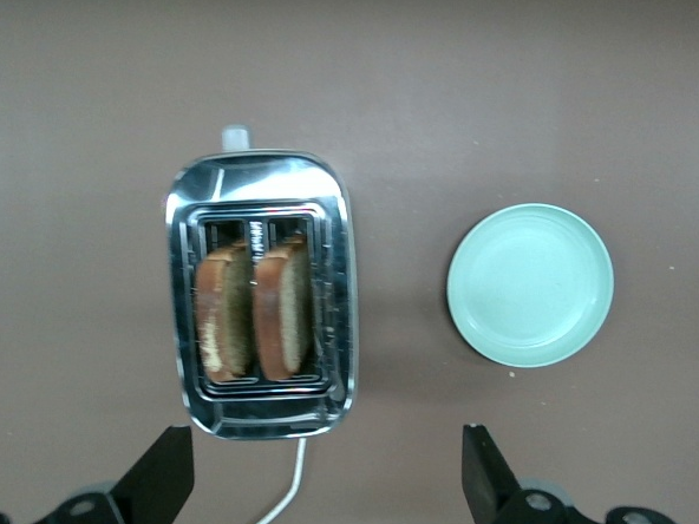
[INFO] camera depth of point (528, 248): 550 mm
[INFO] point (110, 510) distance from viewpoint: 104 mm
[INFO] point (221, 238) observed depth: 390 mm
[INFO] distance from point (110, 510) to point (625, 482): 681 mm
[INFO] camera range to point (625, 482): 589 mm
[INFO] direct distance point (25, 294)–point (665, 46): 831 mm
